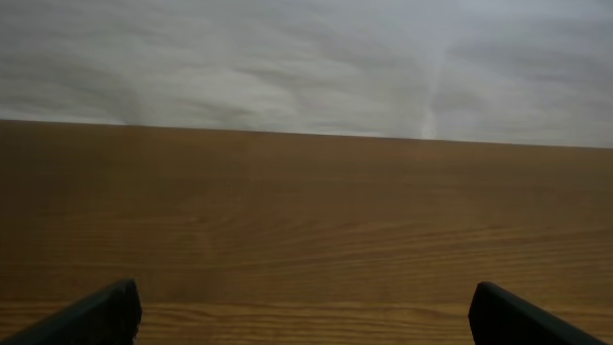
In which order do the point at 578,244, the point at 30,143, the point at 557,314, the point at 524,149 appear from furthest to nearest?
the point at 524,149, the point at 30,143, the point at 578,244, the point at 557,314

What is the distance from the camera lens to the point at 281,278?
33.6 cm

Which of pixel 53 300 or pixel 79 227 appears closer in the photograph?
pixel 53 300

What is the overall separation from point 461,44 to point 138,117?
1.891 feet

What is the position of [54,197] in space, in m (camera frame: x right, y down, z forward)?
(-0.315, 0.032, 0.421)

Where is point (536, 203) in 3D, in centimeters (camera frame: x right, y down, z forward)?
(32.6, 4.4, 48.9)

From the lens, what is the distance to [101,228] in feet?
1.243

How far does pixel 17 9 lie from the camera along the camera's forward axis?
1.686 ft

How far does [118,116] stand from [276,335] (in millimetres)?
511

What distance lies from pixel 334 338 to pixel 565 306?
23.0cm

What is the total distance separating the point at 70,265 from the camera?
1.082 feet

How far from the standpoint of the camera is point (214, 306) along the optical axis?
303 mm

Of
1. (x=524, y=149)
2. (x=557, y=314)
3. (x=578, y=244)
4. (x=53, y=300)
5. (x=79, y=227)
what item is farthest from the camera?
(x=524, y=149)

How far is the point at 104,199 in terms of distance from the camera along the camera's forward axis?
427mm

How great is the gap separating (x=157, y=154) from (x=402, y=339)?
0.437 meters

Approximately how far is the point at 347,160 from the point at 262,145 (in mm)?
148

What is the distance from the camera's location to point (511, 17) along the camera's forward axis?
0.561 metres

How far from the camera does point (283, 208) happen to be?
436 mm

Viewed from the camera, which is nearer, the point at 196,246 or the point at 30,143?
the point at 196,246

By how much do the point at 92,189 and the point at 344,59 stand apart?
428 millimetres

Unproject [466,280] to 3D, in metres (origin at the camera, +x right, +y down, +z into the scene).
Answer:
(0.163, 0.110, 0.350)

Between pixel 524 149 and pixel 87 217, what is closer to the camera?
pixel 87 217

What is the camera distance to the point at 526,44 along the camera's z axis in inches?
22.98
